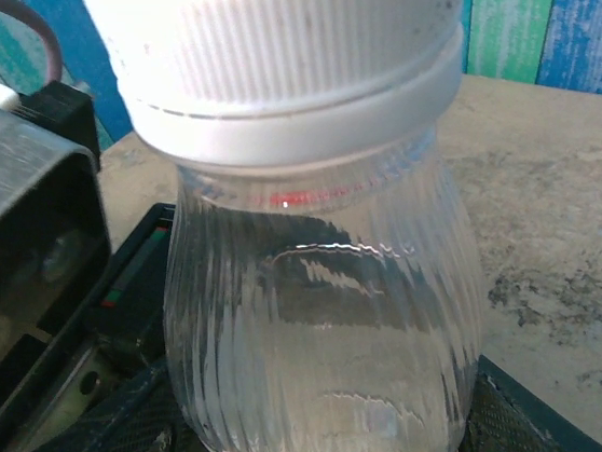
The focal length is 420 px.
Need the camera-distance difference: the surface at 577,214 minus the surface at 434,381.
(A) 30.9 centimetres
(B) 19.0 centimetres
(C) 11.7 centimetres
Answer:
(A)
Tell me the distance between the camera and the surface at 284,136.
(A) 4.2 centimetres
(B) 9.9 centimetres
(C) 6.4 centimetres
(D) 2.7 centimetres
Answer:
(C)
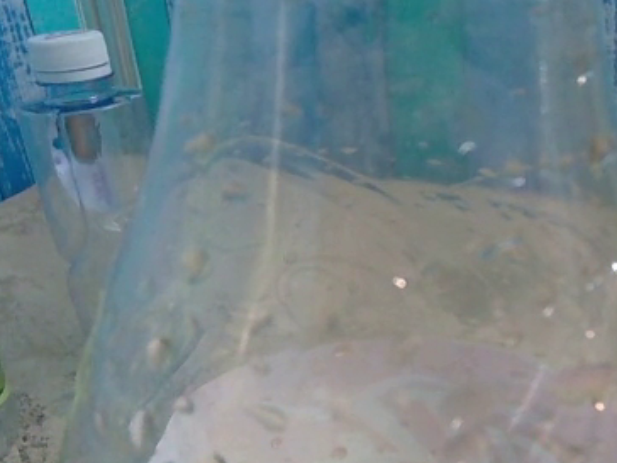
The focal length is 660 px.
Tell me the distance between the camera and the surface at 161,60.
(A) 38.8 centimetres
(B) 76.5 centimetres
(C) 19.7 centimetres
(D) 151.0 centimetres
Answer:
(B)
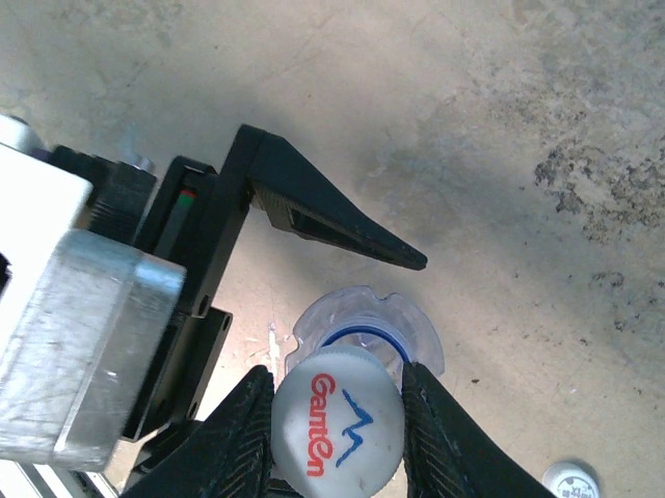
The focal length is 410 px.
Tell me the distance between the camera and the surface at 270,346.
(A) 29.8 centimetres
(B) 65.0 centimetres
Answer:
(A)
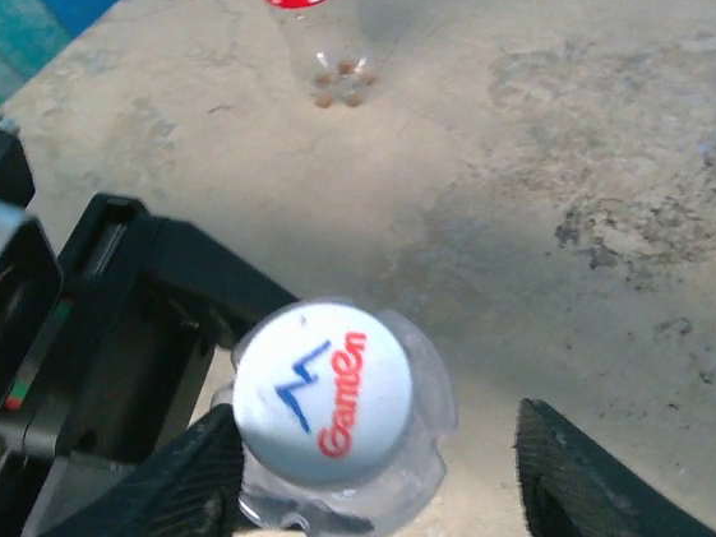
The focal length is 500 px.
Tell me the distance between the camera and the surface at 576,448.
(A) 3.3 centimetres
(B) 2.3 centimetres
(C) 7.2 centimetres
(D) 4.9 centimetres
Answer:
(C)
